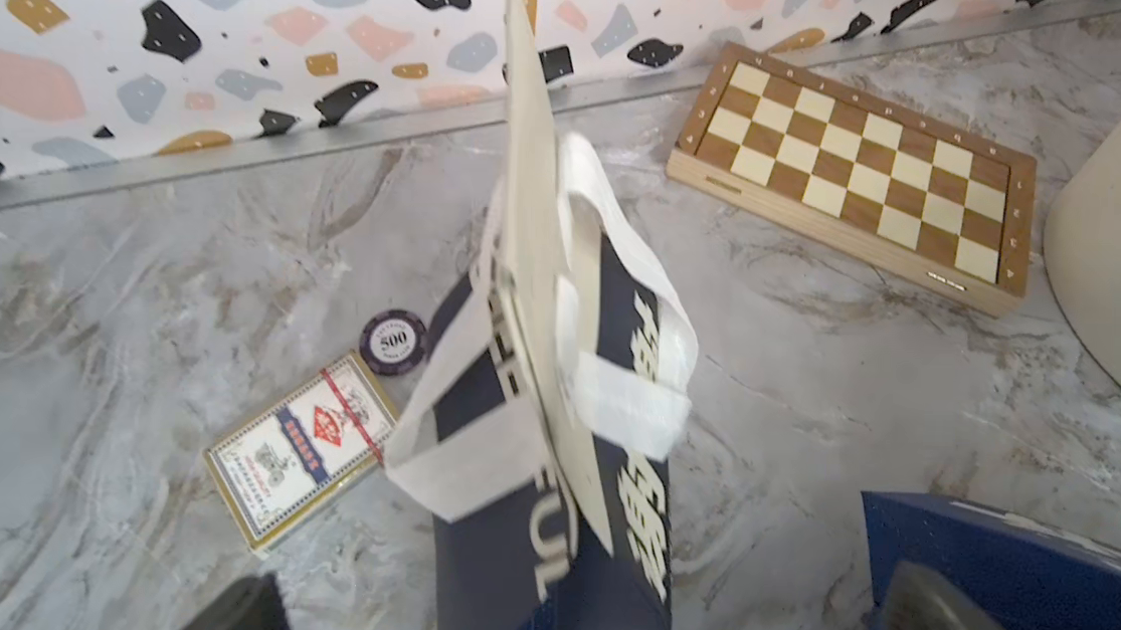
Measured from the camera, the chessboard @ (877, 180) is 45.4 centimetres away.
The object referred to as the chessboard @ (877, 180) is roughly 23.2 centimetres long.
